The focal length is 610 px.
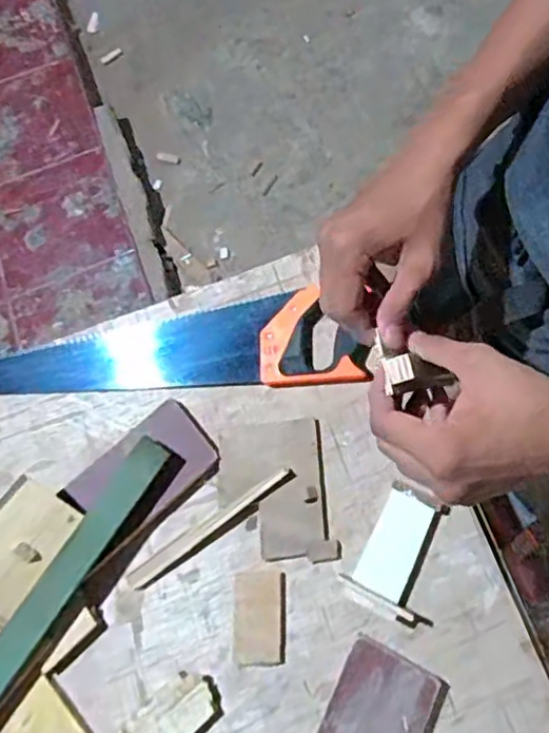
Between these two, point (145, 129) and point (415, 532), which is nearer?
point (415, 532)

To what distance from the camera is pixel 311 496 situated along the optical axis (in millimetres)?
703

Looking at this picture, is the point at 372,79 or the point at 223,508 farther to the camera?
the point at 372,79

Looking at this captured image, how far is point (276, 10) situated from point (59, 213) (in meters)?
0.878

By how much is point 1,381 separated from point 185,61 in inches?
49.33

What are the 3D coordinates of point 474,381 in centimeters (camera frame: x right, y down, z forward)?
(12.4, 0.6, 36.4)

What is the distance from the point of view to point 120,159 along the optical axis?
1.558 meters

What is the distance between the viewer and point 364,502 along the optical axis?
0.706 m

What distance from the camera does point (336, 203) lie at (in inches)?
59.76

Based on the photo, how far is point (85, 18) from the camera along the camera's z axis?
1.690 meters

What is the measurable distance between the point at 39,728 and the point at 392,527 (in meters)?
0.390

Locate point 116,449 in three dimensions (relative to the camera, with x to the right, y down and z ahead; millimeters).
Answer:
(-167, 81, 730)

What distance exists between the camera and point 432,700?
0.646 m

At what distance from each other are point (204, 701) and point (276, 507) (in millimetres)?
187

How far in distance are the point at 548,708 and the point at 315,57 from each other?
5.230 feet

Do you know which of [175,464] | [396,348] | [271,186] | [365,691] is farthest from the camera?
[271,186]

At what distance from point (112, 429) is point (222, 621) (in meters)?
0.242

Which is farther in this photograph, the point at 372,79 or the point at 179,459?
the point at 372,79

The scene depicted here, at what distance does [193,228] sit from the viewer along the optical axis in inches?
60.48

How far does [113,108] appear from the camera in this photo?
63.72 inches

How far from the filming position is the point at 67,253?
1492 mm

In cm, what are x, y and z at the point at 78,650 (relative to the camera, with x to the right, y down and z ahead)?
(-19.0, 27.4, 71.3)

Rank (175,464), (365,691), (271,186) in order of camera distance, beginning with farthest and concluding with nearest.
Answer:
1. (271,186)
2. (175,464)
3. (365,691)
